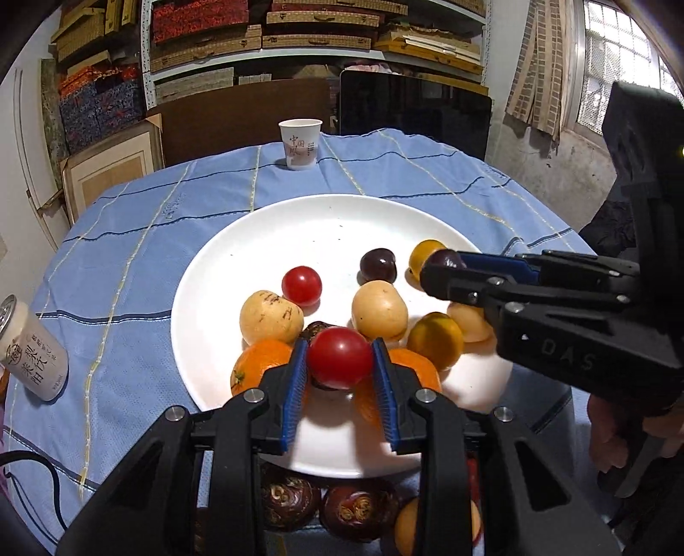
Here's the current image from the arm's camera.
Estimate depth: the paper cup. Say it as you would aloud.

thirty-seven centimetres

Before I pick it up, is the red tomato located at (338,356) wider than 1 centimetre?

yes

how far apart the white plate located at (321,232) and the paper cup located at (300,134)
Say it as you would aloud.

twenty-two centimetres

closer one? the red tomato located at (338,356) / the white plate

the red tomato

